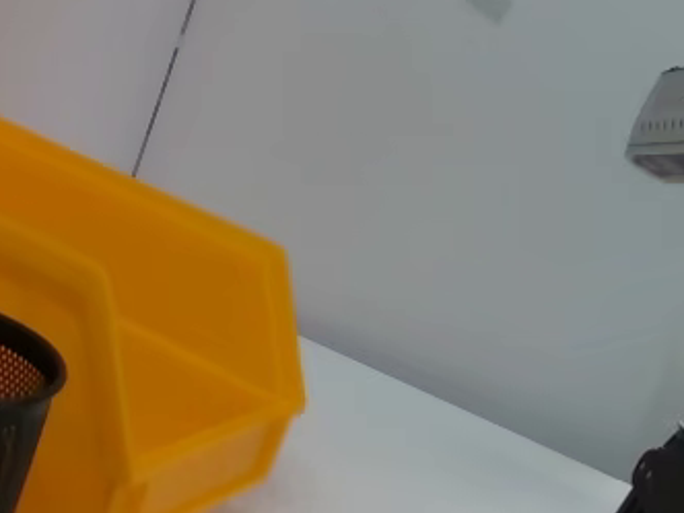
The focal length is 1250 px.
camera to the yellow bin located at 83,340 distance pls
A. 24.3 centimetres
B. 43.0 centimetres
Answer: B
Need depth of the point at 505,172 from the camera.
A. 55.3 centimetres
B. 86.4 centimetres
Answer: B
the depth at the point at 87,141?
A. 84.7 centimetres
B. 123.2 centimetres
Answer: A
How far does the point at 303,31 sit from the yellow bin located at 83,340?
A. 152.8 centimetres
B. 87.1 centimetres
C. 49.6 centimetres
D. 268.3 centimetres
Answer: C
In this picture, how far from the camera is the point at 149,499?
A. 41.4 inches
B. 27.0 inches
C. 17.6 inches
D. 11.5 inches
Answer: C
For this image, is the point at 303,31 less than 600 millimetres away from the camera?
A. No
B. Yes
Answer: A
